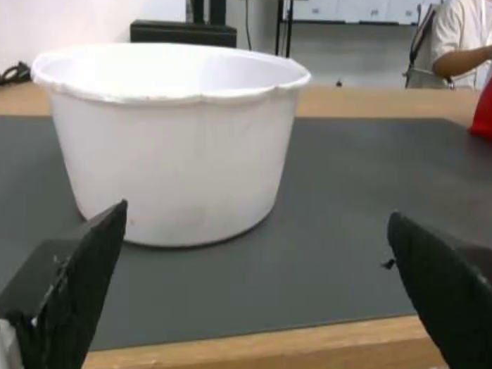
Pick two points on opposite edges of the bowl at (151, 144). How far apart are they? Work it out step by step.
Physical size: about 18.0 cm
Endpoints: (57, 138), (286, 153)
Size in pixels = sqrt((286 - 57)^2 + (153 - 138)^2) = 229 px
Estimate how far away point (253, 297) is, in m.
0.231
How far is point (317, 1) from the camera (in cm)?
262.9
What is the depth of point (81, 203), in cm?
28.1
